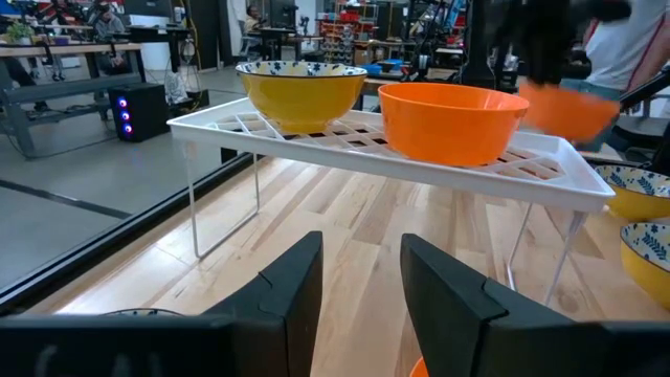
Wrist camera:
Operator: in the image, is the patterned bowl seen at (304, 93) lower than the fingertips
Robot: no
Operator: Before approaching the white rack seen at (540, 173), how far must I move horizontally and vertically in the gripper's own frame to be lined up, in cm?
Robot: right by 14.7 / down by 2.0
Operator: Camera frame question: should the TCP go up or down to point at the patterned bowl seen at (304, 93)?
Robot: up
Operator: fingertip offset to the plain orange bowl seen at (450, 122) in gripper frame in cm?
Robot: right by 6.7 / up by 2.1 / forward by 14.0
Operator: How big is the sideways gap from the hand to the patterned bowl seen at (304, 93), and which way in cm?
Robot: left by 3.9
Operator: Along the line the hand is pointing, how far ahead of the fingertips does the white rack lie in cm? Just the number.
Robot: 15.5
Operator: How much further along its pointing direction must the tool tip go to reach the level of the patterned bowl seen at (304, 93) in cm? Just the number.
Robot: 19.2
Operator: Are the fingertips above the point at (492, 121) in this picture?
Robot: no
